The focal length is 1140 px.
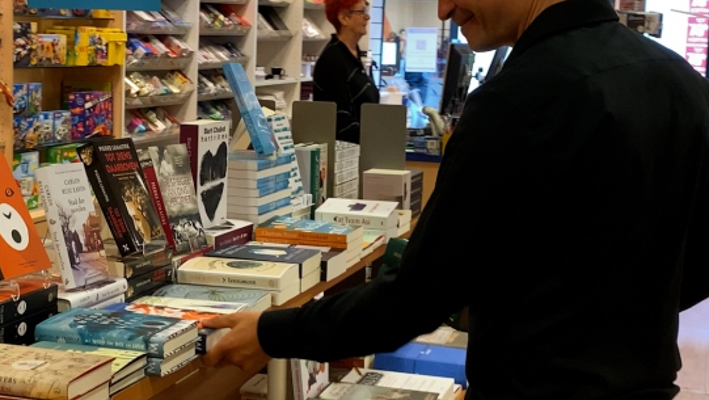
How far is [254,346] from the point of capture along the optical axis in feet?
6.43

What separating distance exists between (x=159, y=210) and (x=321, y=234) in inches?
22.2

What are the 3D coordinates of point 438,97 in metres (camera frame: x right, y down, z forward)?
(1.06, -1.31, 14.75)

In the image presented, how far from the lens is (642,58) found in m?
1.68

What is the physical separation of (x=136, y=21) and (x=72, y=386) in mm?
5291

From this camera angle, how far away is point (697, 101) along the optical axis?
1.73 metres

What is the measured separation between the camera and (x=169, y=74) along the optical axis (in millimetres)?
7403

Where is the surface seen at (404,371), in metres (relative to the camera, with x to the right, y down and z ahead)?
(0.16, 0.56, 3.76)

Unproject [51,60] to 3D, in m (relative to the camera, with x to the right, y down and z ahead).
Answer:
(-1.56, -0.72, 5.82)

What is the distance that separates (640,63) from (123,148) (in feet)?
4.12

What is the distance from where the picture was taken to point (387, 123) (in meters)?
4.44

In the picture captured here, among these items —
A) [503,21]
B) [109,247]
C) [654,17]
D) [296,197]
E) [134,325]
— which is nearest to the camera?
[503,21]

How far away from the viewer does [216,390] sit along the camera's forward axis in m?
3.14

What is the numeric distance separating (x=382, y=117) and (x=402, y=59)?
10287 mm

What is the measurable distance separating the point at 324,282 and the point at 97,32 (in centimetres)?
368

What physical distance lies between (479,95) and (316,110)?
263cm

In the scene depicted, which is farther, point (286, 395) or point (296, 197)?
point (296, 197)

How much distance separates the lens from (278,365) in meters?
2.87

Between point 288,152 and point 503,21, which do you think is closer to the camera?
point 503,21

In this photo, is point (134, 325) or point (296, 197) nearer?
point (134, 325)

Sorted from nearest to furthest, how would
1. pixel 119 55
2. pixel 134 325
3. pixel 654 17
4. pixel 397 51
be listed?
1. pixel 134 325
2. pixel 119 55
3. pixel 654 17
4. pixel 397 51

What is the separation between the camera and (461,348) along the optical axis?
3986 millimetres

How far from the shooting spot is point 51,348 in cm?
198
